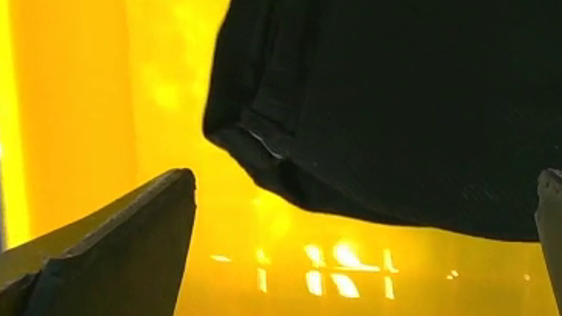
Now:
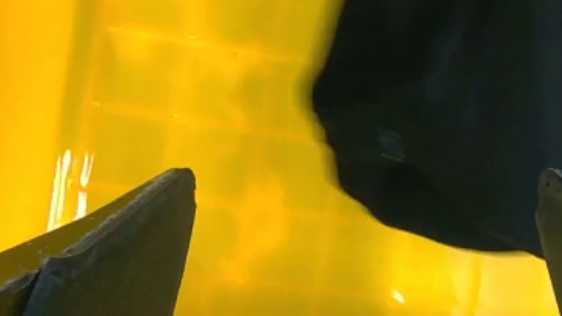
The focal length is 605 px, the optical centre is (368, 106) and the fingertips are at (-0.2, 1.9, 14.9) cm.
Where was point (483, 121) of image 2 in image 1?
[329, 121]
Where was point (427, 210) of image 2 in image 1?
[330, 196]
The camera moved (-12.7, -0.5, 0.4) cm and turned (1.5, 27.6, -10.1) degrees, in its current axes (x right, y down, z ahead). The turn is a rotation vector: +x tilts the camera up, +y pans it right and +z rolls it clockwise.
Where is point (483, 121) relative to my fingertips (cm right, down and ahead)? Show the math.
Match in image 1: (329, 121)
Lens distortion: small
Without the rotation = (329, 121) rotated by (-1.5, -27.6, 10.1) degrees = (-2, 104)
Shift in x = -2 - 483 = -485 px
Pixels from centre = -2 - 368 = -370 px
Depth = (focal length * move right - pixels from centre * move ahead) / shift = (605 * (-12.7) - (-370) * 0.4) / (-485) = (-7683.5 - (-148)) / (-485) = -7535.5 / (-485) = 15.5 cm
Right of the camera = (x - centre x) * depth / focal length = (483 - 368) * 15.5 / 605 = 2.9 cm
Down from the camera = (y - centre y) * depth / focal length = (121 - 106) * 15.5 / 605 = 0.4 cm
Offset = (right, down, depth) - fingertips = (2.9, 0.4, 15.5) - (-0.2, 1.9, 14.9) = (3.1, -1.5, 0.6) cm
Between the fingers? no
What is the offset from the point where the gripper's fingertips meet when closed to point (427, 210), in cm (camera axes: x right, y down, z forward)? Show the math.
Match in image 1: (330, 196)
Lens distortion: small
Without the rotation = (330, 196) rotated by (-1.5, -27.6, 10.1) degrees = (-19, 191)
Shift in x = -19 - 427 = -446 px
Pixels from centre = -19 - 368 = -387 px
Depth = (focal length * move right - pixels from centre * move ahead) / shift = (605 * (-12.7) - (-387) * 0.4) / (-446) = (-7683.5 - (-154.8)) / (-446) = -7528.7 / (-446) = 16.9 cm
Right of the camera = (x - centre x) * depth / focal length = (427 - 368) * 16.9 / 605 = 1.6 cm
Down from the camera = (y - centre y) * depth / focal length = (210 - 106) * 16.9 / 605 = 2.9 cm
Offset = (right, down, depth) - fingertips = (1.6, 2.9, 16.9) - (-0.2, 1.9, 14.9) = (1.8, 1.0, 2.0) cm
Between the fingers? no
